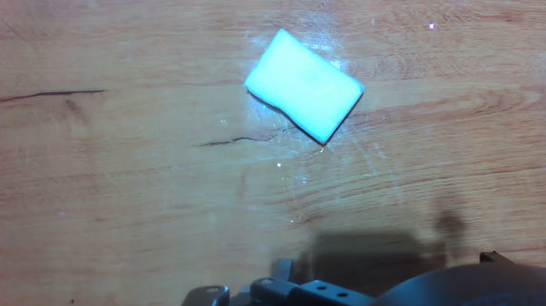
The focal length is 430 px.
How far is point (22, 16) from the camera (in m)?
0.424
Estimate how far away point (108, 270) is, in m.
0.430
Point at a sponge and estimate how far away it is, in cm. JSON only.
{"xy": [295, 81], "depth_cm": 39.8}
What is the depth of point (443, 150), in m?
0.427
